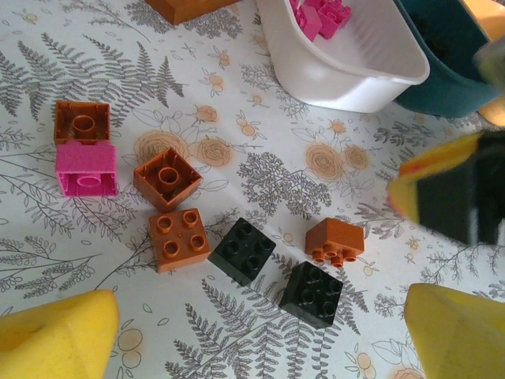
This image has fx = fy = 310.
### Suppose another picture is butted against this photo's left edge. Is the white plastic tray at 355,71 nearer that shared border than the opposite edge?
no

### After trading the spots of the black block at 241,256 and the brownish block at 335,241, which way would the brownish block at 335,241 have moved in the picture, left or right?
left

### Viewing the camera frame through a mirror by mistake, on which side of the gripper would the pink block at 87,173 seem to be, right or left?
right

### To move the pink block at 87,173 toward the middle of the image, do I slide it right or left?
right

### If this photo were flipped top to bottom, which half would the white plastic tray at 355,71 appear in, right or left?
right

